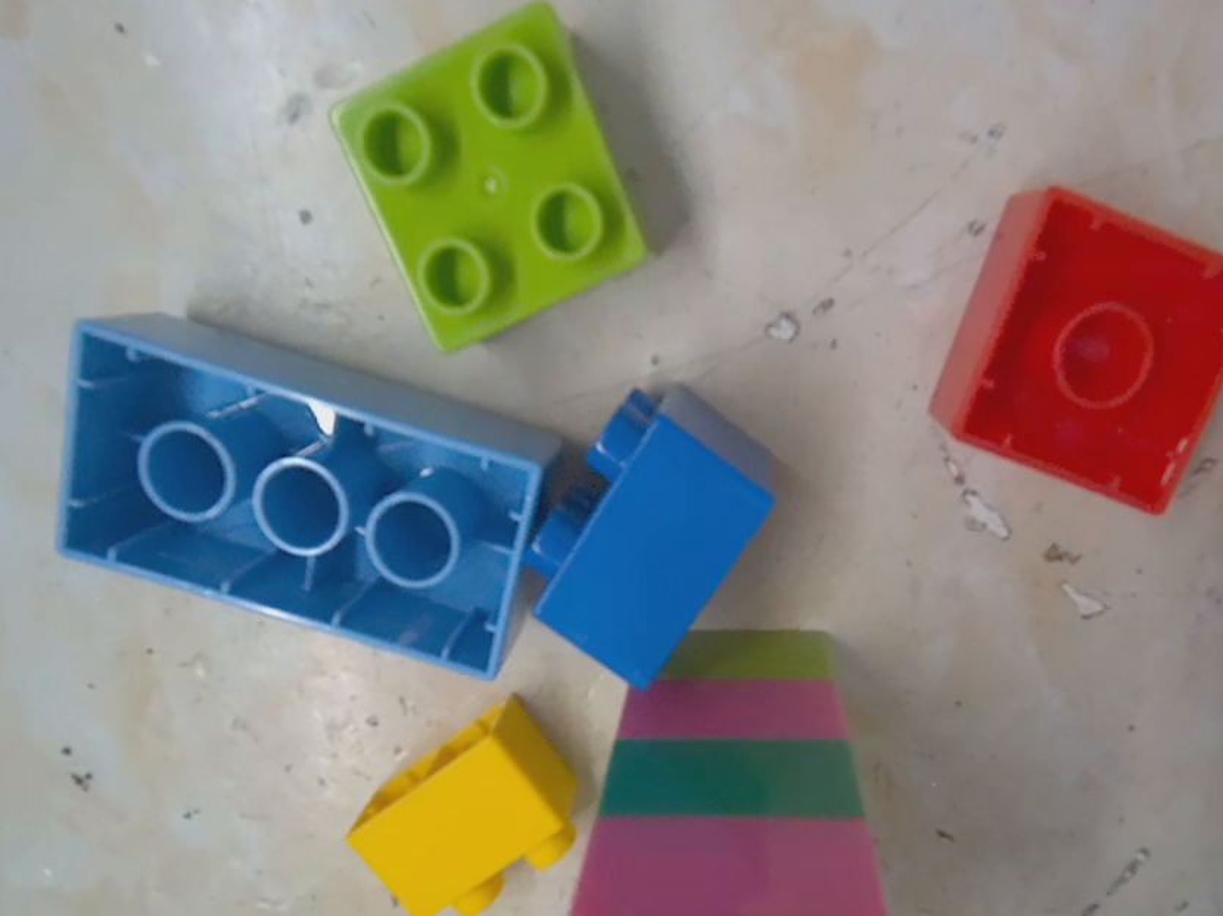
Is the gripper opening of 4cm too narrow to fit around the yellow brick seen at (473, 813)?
nope
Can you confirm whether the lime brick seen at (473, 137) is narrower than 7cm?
yep
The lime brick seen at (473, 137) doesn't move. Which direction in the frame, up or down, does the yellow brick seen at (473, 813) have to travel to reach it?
up
